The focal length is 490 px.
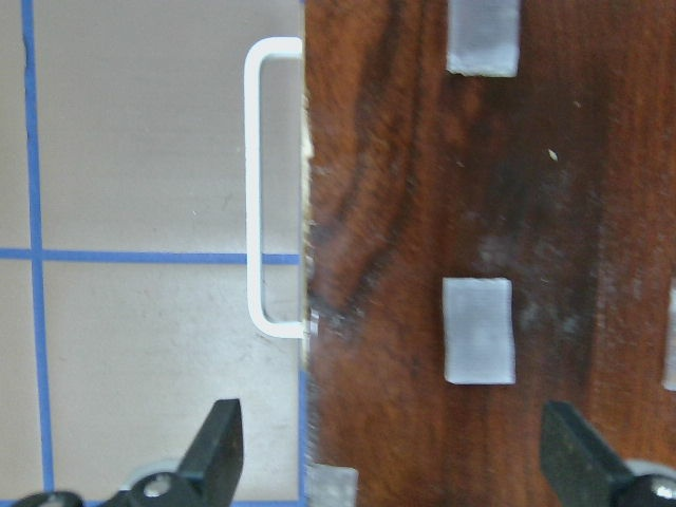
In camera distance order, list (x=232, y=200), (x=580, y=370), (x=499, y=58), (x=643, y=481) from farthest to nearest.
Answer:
(x=232, y=200)
(x=580, y=370)
(x=499, y=58)
(x=643, y=481)

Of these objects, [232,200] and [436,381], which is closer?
[436,381]

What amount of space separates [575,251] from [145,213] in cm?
35.2

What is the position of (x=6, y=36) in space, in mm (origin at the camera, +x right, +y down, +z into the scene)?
(-289, -184, 417)

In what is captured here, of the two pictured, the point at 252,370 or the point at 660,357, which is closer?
the point at 660,357

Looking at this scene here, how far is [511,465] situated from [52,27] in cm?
48.1

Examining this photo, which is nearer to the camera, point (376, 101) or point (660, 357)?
point (376, 101)

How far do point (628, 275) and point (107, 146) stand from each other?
41.1 centimetres

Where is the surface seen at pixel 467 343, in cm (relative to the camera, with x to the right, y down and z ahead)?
(6.2, 4.7, 25.6)

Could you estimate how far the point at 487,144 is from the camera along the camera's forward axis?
246mm

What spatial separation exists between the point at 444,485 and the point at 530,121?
7.68 inches

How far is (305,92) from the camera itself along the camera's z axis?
0.237 m

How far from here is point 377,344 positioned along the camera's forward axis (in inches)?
10.05

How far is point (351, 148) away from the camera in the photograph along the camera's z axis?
0.792 ft

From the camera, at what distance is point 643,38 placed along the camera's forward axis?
0.798ft

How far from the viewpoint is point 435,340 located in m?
0.256

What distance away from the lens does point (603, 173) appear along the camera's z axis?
0.822ft

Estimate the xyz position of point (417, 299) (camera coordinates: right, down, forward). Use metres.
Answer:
(0.036, 0.024, 0.253)

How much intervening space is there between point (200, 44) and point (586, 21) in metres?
0.312

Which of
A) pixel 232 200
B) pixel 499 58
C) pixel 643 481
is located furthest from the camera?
pixel 232 200

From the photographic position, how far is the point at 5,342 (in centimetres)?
44.9

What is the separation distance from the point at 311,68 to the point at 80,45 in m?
0.295

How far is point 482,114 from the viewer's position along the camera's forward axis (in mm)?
244
